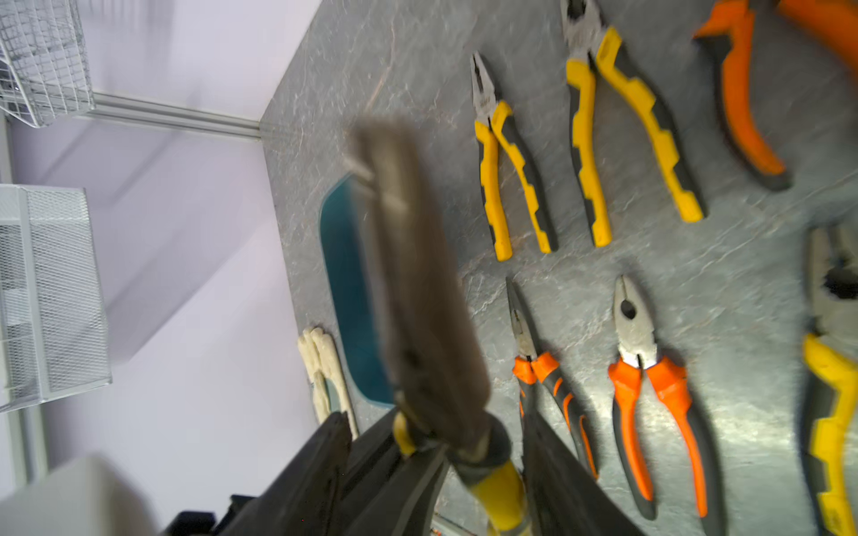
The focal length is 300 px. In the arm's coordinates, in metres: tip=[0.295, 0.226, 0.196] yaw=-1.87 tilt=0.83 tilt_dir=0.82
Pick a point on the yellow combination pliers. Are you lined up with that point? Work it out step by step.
Yellow combination pliers: pixel (594, 41)
Spot straight below the gripper: (606, 307)
Gap right in the image ≈ -0.015 m
Gap up in the image ≈ 0.172 m
Image right, in the arm's axes = (cos(yaw), sin(yaw)) = (cos(-1.87), sin(-1.87)) = (-0.295, -0.956)
Image up, in the arm's axes = (-sin(yaw), cos(yaw)) = (0.956, -0.295)
Move = gap right * image right + gap up * image up = -0.015 * (-0.295, -0.956) + 0.172 * (0.956, -0.295) = (0.169, -0.036) m
Target = tip + move = (0.295, 0.226) + (0.169, -0.036) = (0.464, 0.190) m
Distance to move = sqrt(0.169^2 + (-0.036)^2) = 0.173 m
Lined up (within 0.02 m)? 0.173 >= 0.02, so no
